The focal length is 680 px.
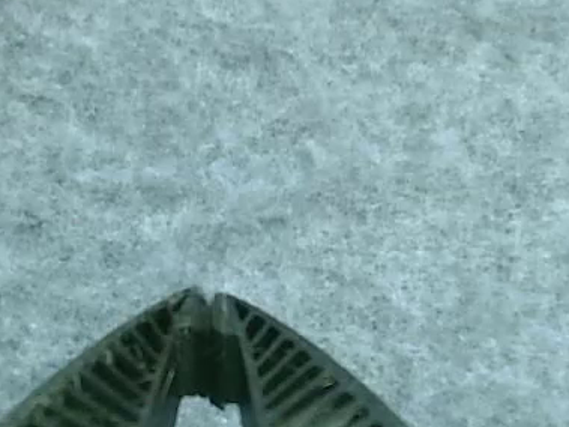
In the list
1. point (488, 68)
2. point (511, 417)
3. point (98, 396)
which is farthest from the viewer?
point (488, 68)

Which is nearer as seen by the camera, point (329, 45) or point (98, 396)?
point (98, 396)

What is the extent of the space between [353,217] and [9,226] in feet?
0.25

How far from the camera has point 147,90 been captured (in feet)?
0.53

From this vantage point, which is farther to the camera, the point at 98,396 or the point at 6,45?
the point at 6,45

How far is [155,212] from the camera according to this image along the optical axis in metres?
0.15

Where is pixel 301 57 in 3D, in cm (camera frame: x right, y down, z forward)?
(0.4, -3.8, 16.6)

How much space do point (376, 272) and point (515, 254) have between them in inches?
1.28

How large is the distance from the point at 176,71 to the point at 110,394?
89 mm

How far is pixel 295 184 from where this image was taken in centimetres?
15.7

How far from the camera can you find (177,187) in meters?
0.15

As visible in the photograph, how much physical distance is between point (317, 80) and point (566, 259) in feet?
0.23

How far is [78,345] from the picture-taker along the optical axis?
144 millimetres

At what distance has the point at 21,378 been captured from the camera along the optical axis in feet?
0.46

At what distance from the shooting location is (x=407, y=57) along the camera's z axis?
0.553ft

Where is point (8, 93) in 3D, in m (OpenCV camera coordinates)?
(-0.066, -0.028, 0.157)

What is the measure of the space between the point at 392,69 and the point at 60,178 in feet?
0.28

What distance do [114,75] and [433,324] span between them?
0.307 ft

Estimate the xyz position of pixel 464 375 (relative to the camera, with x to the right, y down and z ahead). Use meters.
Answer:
(0.039, 0.035, 0.150)

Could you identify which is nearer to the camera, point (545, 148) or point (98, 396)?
point (98, 396)

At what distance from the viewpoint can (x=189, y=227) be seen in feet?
0.50

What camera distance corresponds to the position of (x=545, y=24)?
0.17 meters

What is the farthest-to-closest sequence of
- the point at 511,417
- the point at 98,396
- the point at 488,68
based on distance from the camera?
the point at 488,68, the point at 511,417, the point at 98,396
